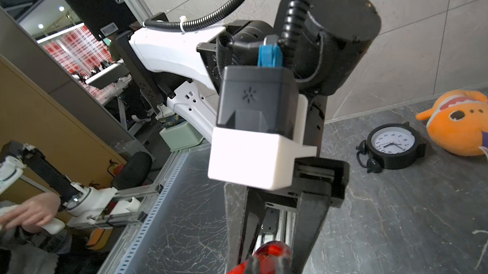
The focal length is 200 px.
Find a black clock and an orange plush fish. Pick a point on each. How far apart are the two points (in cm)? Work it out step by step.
Black clock: at (393, 146), depth ≈ 45.5 cm
Orange plush fish: at (468, 126), depth ≈ 36.0 cm
Difference across the image ≈ 8.2 cm
Depth difference = 45.5 - 36.0 = 9.5 cm
Distance = √(difference across the image² + depth difference²) = √(8.2² + 9.5²) = 12.5 cm
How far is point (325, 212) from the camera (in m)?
0.138
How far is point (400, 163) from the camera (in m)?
0.438
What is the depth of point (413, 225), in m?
0.366
